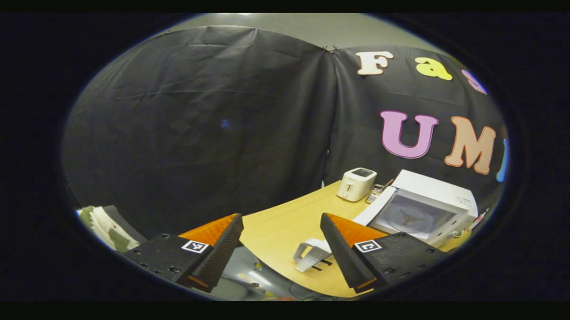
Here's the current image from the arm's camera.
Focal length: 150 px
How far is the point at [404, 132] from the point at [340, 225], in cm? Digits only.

75.9

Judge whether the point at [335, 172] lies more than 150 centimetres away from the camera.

no

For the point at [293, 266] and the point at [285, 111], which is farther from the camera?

point at [285, 111]

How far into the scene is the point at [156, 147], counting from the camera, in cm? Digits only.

43.2

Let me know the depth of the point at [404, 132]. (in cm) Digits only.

57.4

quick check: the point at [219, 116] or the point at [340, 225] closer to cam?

point at [340, 225]

